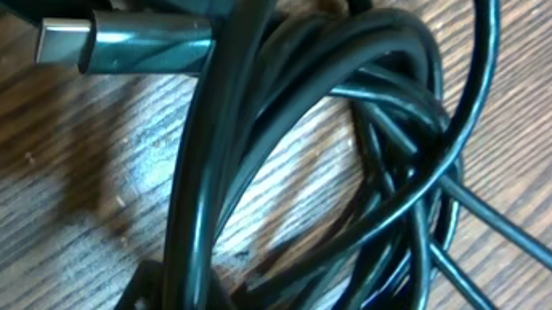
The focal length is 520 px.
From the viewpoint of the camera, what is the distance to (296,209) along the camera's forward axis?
139 millimetres

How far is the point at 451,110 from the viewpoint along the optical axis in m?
0.15

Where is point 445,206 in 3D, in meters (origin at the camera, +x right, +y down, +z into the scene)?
(0.043, 0.013, 0.145)

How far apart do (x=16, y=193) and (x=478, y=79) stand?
10.1 centimetres

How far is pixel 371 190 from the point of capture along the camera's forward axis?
14.3cm

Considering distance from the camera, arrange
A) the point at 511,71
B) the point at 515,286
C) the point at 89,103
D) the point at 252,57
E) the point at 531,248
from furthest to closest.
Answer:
the point at 515,286 → the point at 531,248 → the point at 511,71 → the point at 89,103 → the point at 252,57

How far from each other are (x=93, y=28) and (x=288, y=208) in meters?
0.08

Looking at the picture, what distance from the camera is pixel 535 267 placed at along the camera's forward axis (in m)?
0.20

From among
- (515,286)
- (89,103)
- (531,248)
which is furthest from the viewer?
(515,286)

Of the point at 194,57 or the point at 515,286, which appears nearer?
the point at 194,57

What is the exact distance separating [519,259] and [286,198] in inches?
4.03

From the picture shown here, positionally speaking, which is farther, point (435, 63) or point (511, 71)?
point (511, 71)

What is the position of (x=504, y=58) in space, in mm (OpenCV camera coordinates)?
(61, -27, 152)

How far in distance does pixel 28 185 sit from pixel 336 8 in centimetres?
7.8

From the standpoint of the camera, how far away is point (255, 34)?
7.8 cm

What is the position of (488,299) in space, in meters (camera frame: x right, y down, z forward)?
(0.066, 0.045, 0.185)

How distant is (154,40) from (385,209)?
0.07 metres

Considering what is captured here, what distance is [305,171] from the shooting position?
135 mm

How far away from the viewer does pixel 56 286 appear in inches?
4.55

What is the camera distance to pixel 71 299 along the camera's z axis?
0.12 metres

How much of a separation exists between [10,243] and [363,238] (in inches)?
3.14

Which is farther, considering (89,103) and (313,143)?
(313,143)

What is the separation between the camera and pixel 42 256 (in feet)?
0.36
